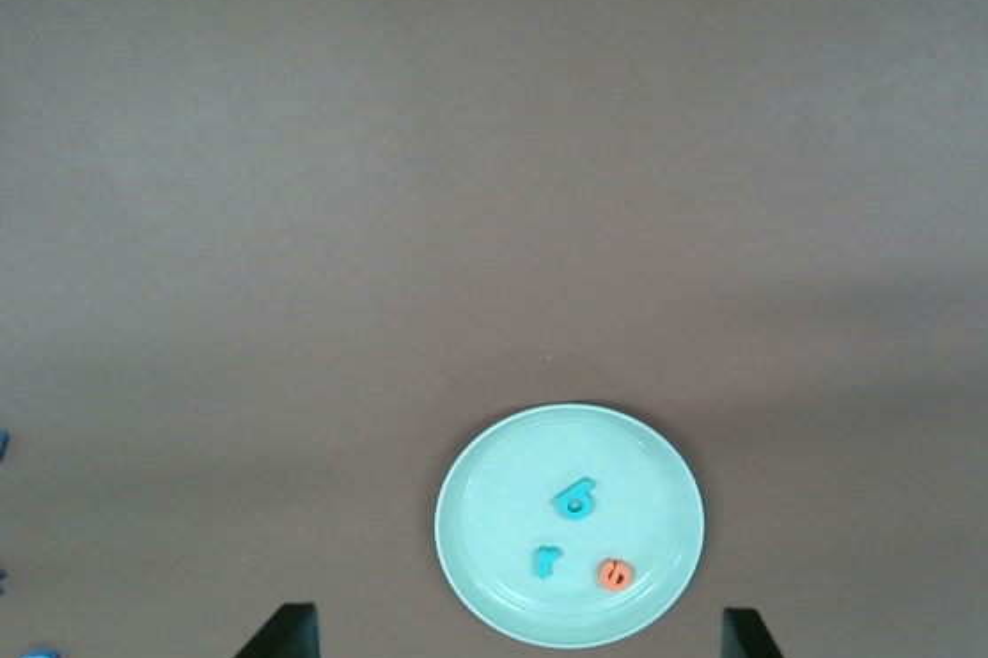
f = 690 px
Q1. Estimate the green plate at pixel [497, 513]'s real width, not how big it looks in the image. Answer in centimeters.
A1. 19.9 centimeters

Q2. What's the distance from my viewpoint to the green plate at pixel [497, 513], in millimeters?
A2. 522 millimeters

